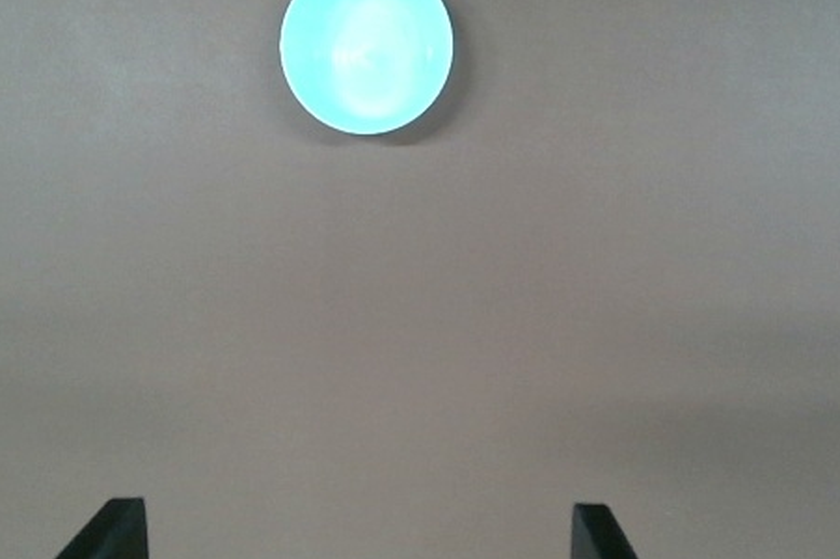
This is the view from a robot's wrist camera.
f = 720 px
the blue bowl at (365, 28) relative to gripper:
2.1 centimeters to the left, 18.2 centimeters up and 38.6 centimeters forward
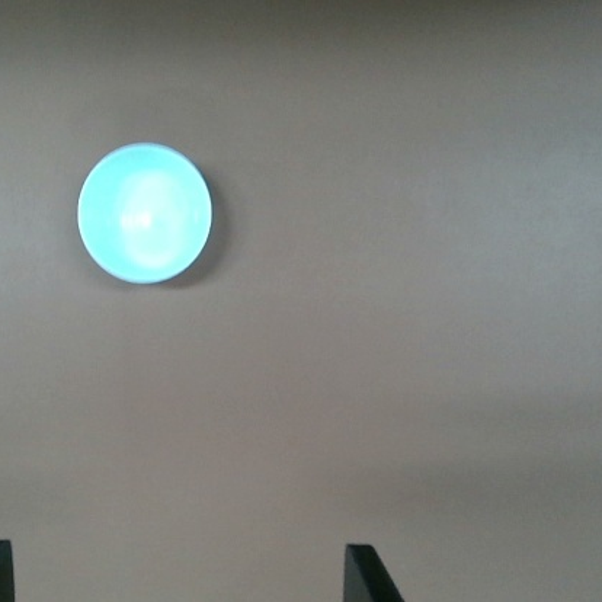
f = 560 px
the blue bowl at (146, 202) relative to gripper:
5.7 centimeters to the left, 15.6 centimeters up and 38.7 centimeters forward
